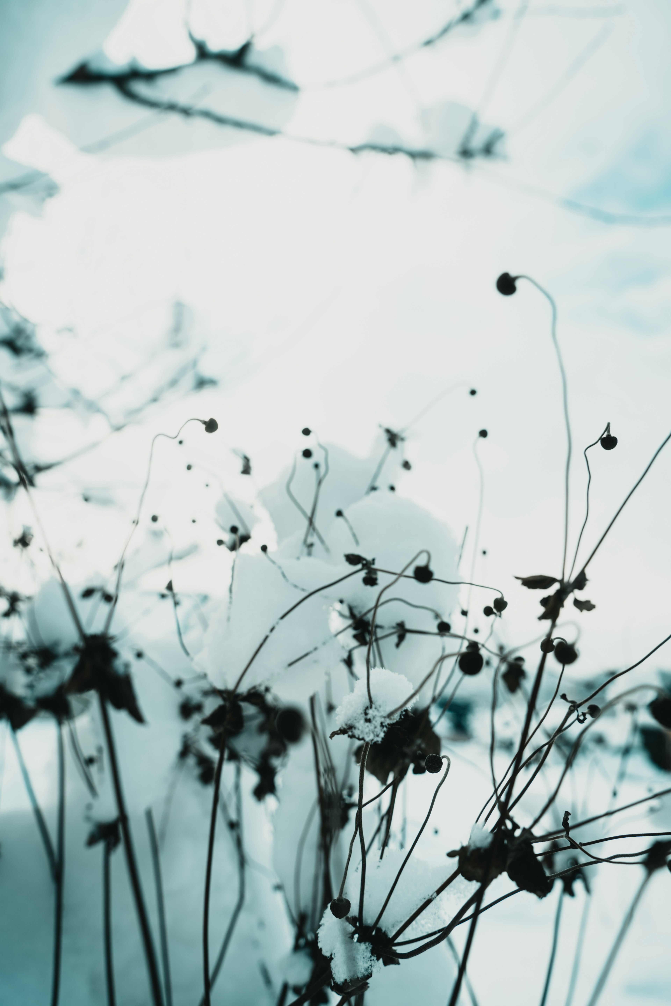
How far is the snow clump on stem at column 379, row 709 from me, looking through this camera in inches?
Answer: 9.7 in
